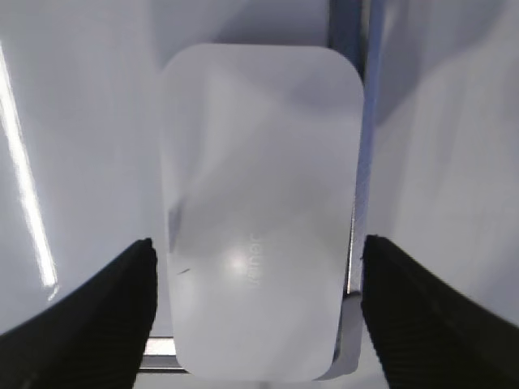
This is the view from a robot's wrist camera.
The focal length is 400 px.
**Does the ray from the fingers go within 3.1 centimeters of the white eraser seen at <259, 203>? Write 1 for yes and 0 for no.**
1

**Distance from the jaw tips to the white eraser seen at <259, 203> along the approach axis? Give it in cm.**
1.4

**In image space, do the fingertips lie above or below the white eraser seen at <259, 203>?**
below

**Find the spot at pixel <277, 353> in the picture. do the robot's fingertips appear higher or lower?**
higher

